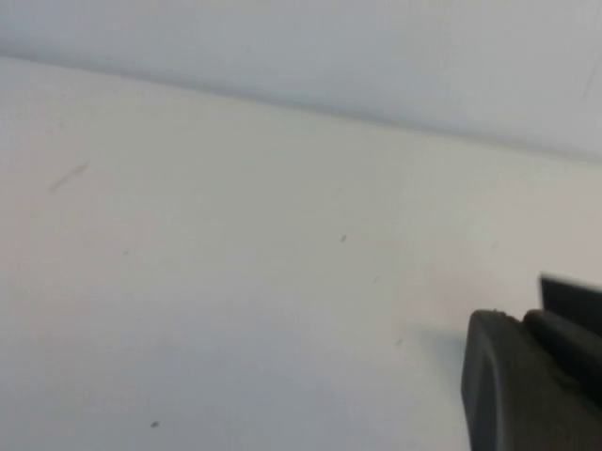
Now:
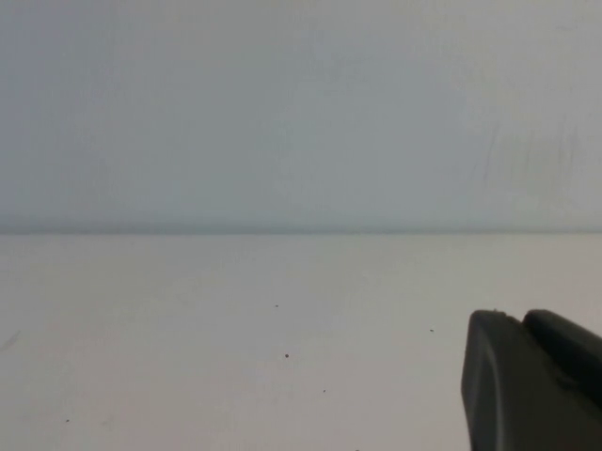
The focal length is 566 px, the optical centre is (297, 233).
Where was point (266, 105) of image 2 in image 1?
out of view
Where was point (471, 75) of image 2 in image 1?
out of view
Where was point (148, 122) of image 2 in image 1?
out of view
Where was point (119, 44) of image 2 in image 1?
out of view
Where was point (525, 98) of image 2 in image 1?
out of view
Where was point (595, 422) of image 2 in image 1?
on the gripper
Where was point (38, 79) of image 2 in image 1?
out of view
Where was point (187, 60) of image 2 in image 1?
out of view
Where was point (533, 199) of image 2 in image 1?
out of view
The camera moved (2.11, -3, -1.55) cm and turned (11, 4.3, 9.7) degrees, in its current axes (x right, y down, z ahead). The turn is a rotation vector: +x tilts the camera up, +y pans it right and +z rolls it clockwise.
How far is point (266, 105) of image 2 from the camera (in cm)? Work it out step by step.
In image 1: out of view, so can't triangulate
Depth by eye ≈ 70.2 cm
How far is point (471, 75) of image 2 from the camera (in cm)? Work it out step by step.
In image 1: out of view, so can't triangulate
Depth by eye ≈ 69.3 cm
